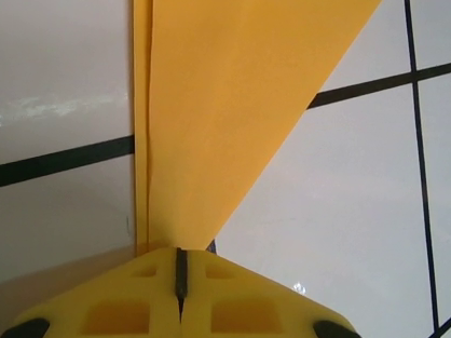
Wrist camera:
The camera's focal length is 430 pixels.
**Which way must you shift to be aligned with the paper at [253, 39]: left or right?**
right

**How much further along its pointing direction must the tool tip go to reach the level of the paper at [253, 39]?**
approximately 3.8cm

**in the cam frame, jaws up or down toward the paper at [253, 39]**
up

